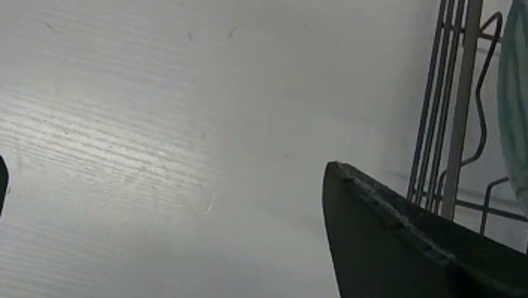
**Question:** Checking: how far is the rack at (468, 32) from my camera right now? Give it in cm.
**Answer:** 37.8 cm

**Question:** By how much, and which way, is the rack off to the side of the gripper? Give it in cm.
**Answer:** right 18.9 cm

